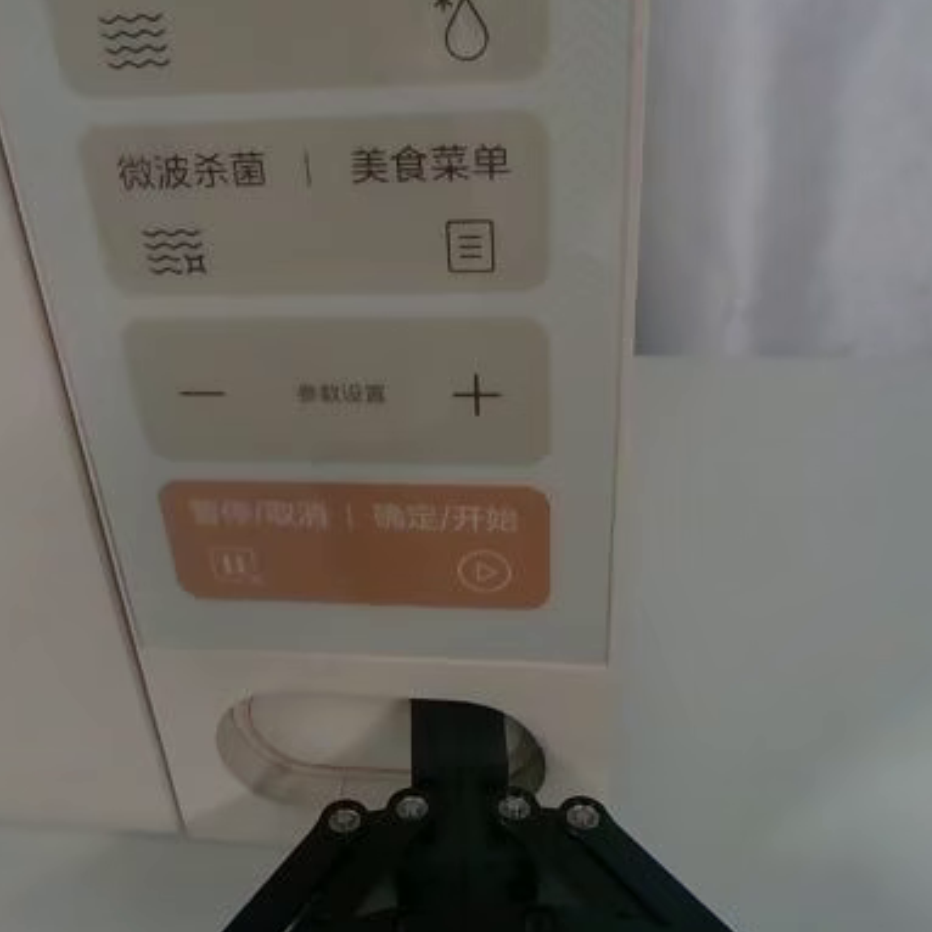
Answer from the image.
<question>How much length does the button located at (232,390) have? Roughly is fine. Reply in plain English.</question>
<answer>Maybe 59 millimeters.</answer>
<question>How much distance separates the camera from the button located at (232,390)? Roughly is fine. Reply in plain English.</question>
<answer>Depth: 135 millimeters.</answer>
